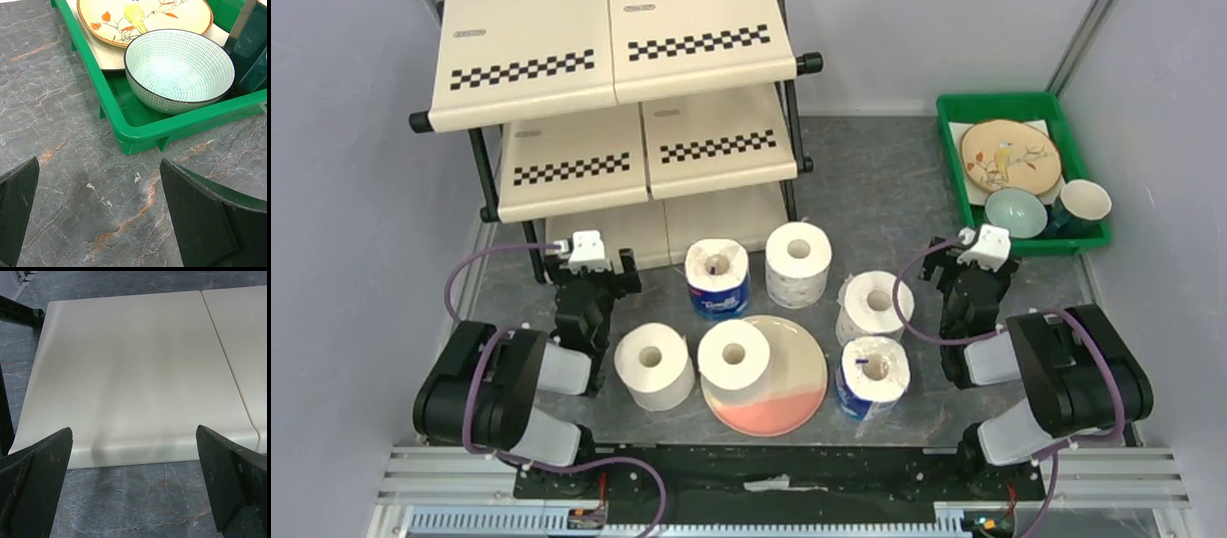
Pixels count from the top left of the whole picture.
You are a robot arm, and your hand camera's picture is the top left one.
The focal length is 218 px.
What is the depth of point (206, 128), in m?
0.240
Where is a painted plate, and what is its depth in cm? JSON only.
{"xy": [142, 16], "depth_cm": 33.0}
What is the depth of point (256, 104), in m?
0.194
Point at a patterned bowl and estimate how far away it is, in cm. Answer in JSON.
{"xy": [178, 67], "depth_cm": 25.9}
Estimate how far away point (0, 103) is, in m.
0.267
